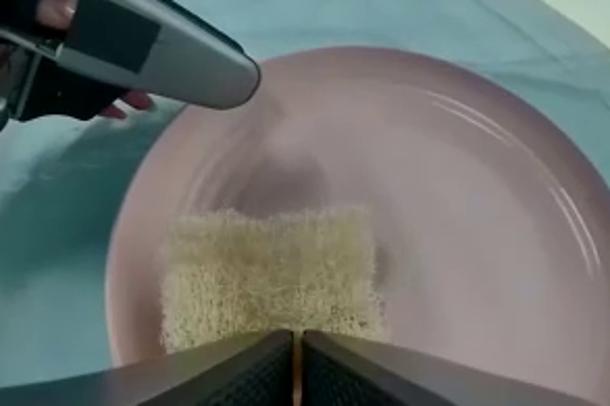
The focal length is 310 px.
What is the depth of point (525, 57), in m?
0.28
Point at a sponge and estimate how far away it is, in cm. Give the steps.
Position in the image: (269, 271)
Edge pixels: (162, 283), (376, 270)
Span in the image = sqrt((376 - 162)**2 + (283 - 270)**2) = 214 px
True span ~ 9.1 cm
Distance = focal length * true span / span in the image = 310 * 9.1 / 214 = 13.2 cm
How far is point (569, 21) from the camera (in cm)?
38.7
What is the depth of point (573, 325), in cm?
12.0
